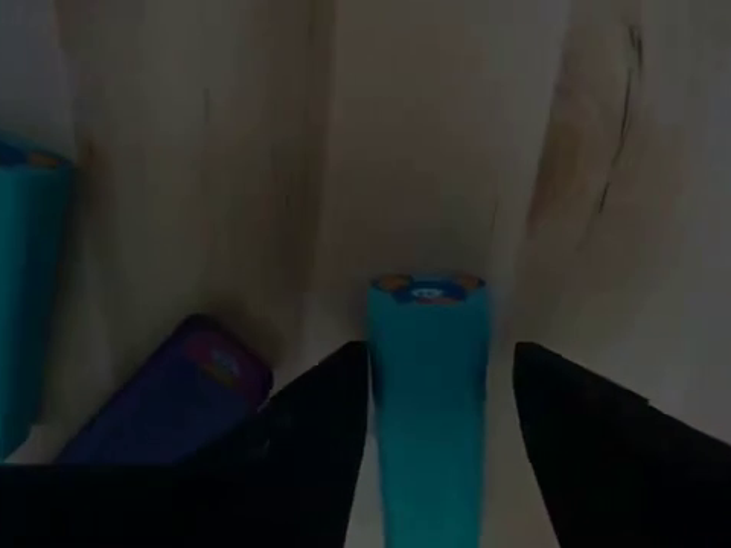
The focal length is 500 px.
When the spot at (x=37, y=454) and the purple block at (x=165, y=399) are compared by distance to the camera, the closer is the purple block at (x=165, y=399).
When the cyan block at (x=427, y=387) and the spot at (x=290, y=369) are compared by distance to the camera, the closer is the cyan block at (x=427, y=387).
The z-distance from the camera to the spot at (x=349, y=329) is 0.113m.
